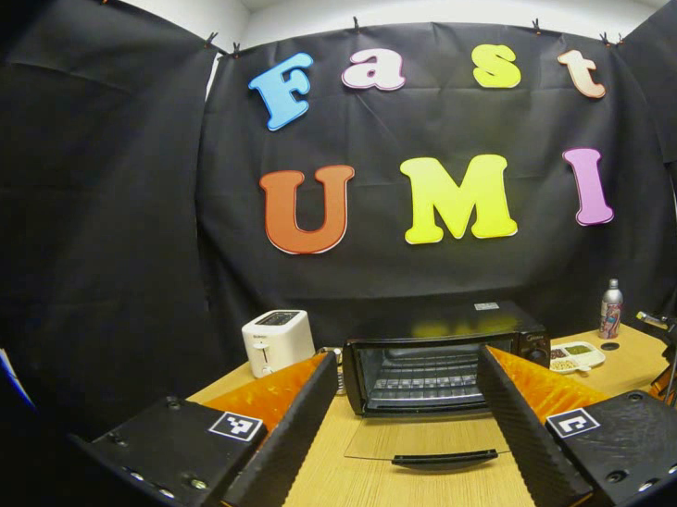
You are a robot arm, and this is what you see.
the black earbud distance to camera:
Can't see any black earbud
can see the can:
1
